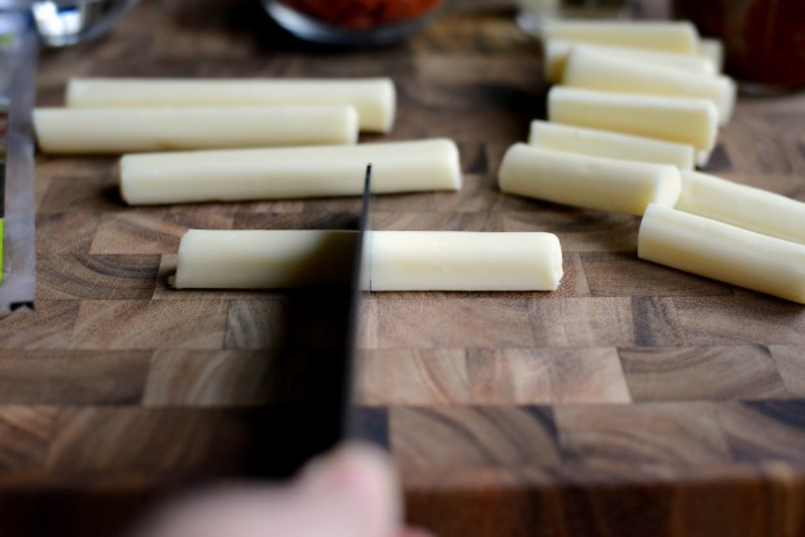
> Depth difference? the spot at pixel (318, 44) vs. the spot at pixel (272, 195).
Close to 3.9 inches.
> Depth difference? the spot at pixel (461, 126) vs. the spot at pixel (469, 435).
Close to 5.3 inches.
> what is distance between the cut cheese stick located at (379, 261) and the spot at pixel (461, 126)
Looks like 4.1 inches.
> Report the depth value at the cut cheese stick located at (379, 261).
Roughly 17.4 inches.
